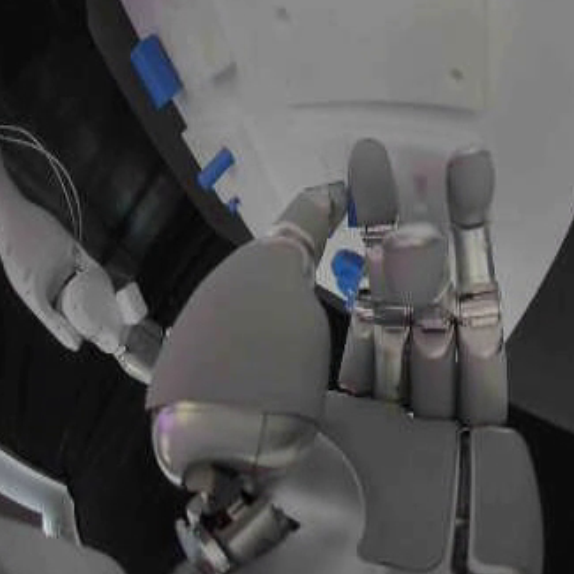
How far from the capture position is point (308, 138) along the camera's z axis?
136 millimetres

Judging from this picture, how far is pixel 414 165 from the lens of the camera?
0.315 feet

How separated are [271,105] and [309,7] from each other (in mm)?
74

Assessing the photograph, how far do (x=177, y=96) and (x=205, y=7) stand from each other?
15.7cm

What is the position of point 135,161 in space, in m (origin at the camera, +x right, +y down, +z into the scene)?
(-0.716, -0.429, 0.937)

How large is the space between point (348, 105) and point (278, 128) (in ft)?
0.223

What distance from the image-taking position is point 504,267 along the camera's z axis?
10.1 cm

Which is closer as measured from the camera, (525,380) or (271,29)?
(271,29)

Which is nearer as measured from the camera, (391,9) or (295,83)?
(391,9)

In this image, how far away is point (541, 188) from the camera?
5.9 cm

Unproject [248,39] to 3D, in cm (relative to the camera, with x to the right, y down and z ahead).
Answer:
(-3.0, -12.0, 11.6)

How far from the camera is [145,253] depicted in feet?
3.979

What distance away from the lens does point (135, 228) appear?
110.8 centimetres

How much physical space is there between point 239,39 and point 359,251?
16.3 cm

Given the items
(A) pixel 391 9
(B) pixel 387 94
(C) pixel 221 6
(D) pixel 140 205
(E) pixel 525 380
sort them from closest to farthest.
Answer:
(A) pixel 391 9
(B) pixel 387 94
(C) pixel 221 6
(E) pixel 525 380
(D) pixel 140 205

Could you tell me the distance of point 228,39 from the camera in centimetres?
12.6

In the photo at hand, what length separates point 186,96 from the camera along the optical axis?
0.224 metres

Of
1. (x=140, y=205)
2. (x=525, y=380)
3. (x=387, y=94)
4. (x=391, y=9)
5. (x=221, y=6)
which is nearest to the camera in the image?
(x=391, y=9)

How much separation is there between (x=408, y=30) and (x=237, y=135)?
0.158 metres

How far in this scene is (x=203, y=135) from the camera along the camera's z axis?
23.1cm

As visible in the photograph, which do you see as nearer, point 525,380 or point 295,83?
point 295,83

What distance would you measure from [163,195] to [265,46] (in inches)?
48.14

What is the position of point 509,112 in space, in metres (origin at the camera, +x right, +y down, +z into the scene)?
(0.082, -0.052, 0.053)
